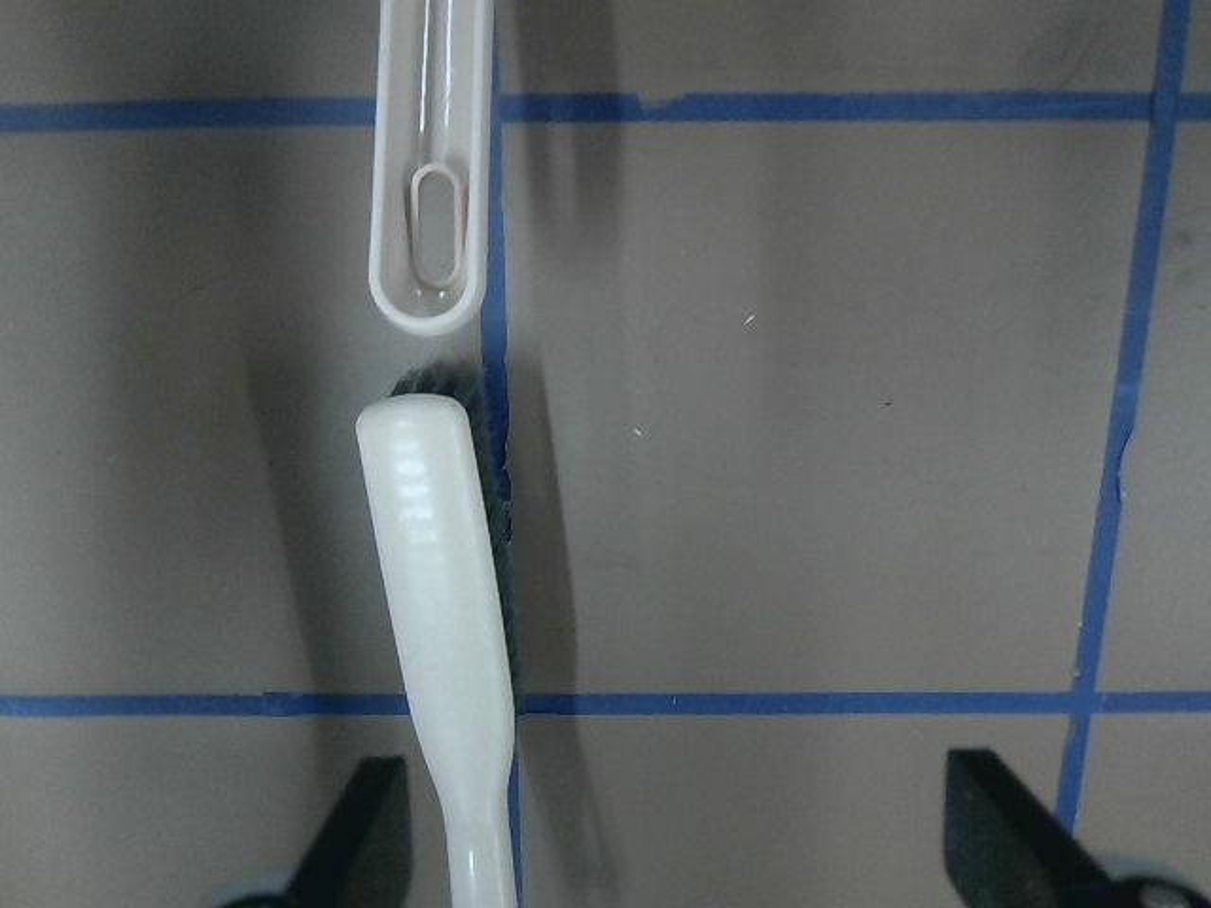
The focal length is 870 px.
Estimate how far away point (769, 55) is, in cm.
30.8
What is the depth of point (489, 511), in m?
0.35
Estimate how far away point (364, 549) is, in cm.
35.2
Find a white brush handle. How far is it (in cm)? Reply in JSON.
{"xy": [413, 436], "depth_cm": 28.2}
